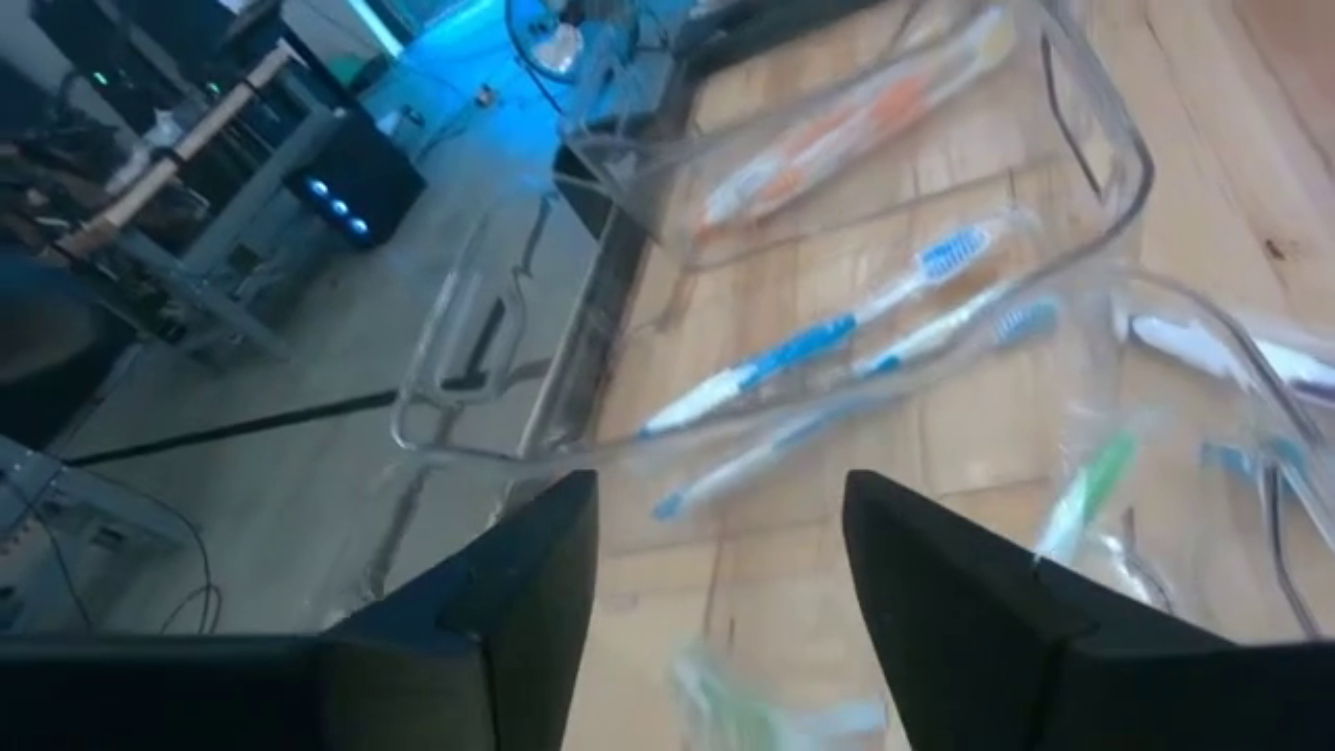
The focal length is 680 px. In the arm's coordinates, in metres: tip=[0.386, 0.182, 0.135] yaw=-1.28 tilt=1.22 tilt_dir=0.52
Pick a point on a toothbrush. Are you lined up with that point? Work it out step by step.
Toothbrush: pixel (952, 253)
Going straight down, the gripper lands at: (964, 749)
Offset right in the image ≈ 0.056 m
Offset up in the image ≈ 0.187 m
Image right, in the arm's axes = (cos(yaw), sin(yaw)) = (cos(-1.28), sin(-1.28)) = (0.287, -0.958)
Image up, in the arm's axes = (-sin(yaw), cos(yaw)) = (0.958, 0.287)
Move = offset right × image right + offset up × image up = 0.056 × (0.287, -0.958) + 0.187 × (0.958, 0.287) = (0.195, 0.000) m
Target = tip + move = (0.386, 0.182) + (0.195, 0.000) = (0.581, 0.182) m
Length of the move = √(0.195² + 0.000²) = 0.195 m
Lined up (within 0.02 m)? 0.195 ≥ 0.02, so no
